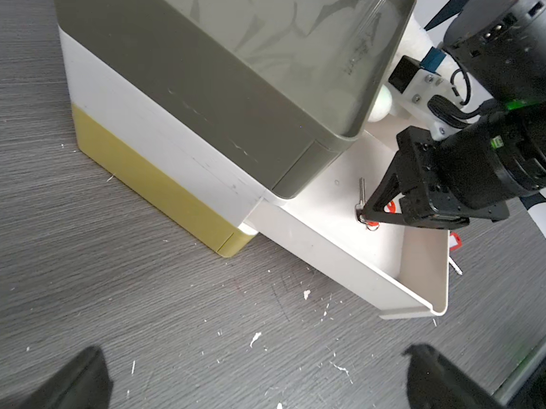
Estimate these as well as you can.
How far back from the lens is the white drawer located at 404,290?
10 in
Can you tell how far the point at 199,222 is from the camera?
12 in
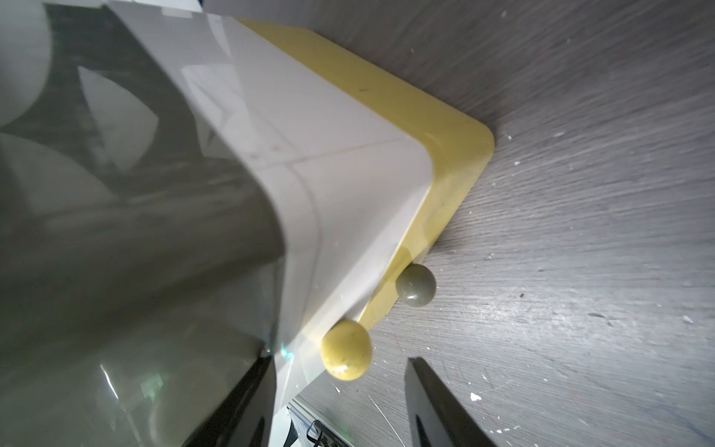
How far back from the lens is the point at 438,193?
5 in
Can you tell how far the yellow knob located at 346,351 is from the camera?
5 in
